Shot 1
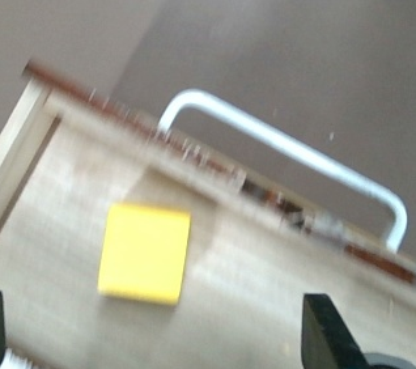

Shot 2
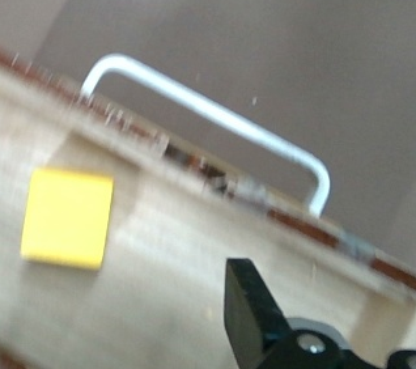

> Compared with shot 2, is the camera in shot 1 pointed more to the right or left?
left
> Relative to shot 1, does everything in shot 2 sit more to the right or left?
left
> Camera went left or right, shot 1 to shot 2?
right
